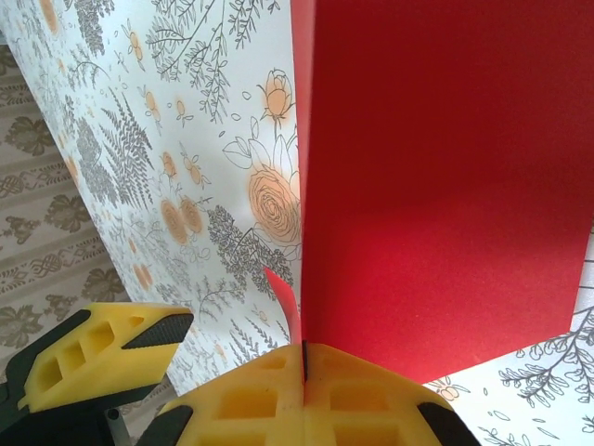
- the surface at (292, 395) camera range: 6.5 cm
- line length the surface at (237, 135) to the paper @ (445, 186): 11.5 cm
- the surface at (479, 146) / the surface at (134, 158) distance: 29.3 cm
